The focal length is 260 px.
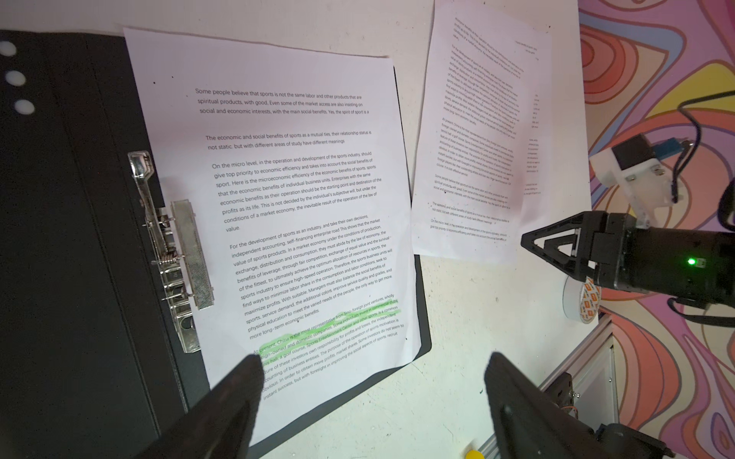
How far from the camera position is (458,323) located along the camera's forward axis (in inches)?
13.14

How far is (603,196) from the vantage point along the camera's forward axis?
0.532 m

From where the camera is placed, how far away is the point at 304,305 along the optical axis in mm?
231

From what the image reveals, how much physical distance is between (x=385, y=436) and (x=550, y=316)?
0.344 metres

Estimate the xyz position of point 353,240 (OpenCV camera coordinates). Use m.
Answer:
(-0.015, 0.013, 0.252)

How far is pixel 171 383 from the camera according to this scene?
18.6 centimetres

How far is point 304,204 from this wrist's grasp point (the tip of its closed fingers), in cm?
16.1

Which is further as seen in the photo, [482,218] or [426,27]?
[482,218]

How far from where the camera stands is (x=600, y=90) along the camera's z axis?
50.6cm

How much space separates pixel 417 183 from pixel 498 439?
0.233m

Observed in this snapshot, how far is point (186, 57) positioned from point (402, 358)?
31.7 cm

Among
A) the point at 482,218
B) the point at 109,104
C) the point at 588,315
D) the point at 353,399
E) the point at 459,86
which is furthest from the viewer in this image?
the point at 588,315

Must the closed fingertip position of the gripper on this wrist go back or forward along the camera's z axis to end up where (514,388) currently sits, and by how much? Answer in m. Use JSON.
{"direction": "back", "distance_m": 0.017}

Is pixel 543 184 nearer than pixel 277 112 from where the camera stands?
No

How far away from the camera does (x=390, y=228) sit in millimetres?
273

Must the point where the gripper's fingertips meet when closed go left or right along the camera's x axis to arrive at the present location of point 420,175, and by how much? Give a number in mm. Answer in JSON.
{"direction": "right", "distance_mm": 60}

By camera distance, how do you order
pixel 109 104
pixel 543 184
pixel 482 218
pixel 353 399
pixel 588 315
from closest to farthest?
pixel 109 104 < pixel 353 399 < pixel 482 218 < pixel 543 184 < pixel 588 315

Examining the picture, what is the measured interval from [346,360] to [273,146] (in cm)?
19.9

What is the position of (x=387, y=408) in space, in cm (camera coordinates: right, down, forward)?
(2.0, 18.8, 28.4)

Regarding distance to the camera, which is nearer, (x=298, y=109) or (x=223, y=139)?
(x=223, y=139)

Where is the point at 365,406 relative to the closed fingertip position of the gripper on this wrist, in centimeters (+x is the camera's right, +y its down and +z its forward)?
(-0.3, 12.6, 17.6)

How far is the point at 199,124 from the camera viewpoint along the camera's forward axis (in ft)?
0.618

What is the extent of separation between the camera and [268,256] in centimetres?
21.5

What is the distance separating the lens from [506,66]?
0.361 meters

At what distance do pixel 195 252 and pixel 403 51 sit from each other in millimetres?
267

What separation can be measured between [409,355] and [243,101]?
0.929 feet

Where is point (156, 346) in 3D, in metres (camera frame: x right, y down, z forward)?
(-0.150, 0.079, 0.181)
